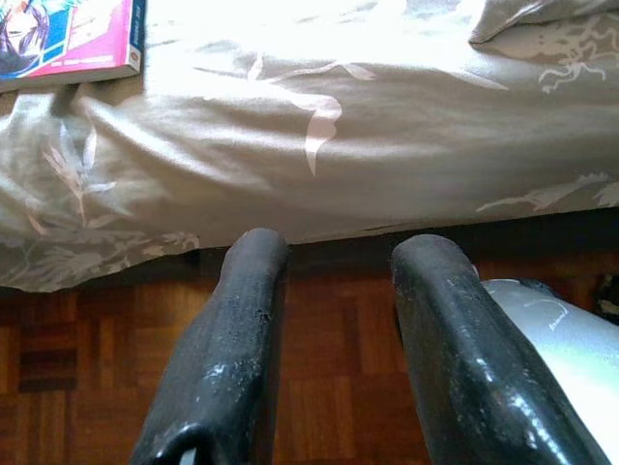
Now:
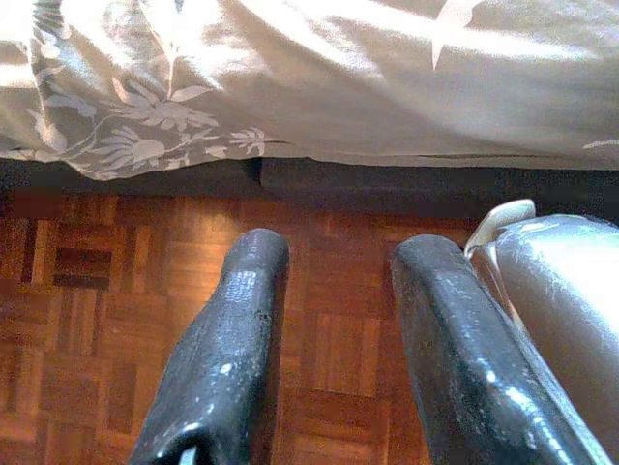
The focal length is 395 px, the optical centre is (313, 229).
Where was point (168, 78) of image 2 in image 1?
[80, 212]
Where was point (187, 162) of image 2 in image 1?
[128, 264]
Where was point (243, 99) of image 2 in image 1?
[154, 218]
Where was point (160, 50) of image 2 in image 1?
[68, 190]
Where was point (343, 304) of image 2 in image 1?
[312, 367]
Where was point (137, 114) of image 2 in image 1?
[63, 238]
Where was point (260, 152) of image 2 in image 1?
[196, 245]
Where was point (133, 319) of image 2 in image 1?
[106, 415]
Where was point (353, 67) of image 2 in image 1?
[243, 183]
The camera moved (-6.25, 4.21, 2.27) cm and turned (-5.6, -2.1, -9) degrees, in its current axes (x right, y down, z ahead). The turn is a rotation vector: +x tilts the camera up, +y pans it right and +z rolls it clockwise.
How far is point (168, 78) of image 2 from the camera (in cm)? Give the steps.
Match in image 1: (80, 212)
Lens distortion: small
Without the rotation = (80, 212) rotated by (5.6, 2.1, 9) degrees = (105, 139)
Shift in x = 105 - 168 = -63 px
Pixels from centre = 105 - 313 = -208 px
Depth = (focal length * move right - pixels from centre * move ahead) / shift = (395 * (-6.25) - (-208) * 2.27) / (-63) = (-2468.75 - (-472.16)) / (-63) = -1996.59 / (-63) = 31.7 cm
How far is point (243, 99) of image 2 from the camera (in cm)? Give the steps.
Match in image 1: (154, 218)
Lens distortion: small
Without the rotation = (154, 218) rotated by (5.6, 2.1, 9) degrees = (176, 156)
Shift in x = 176 - 243 = -67 px
Pixels from centre = 176 - 313 = -137 px
Depth = (focal length * move right - pixels from centre * move ahead) / shift = (395 * (-6.25) - (-137) * 2.27) / (-67) = (-2468.75 - (-310.99)) / (-67) = -2157.76 / (-67) = 32.2 cm
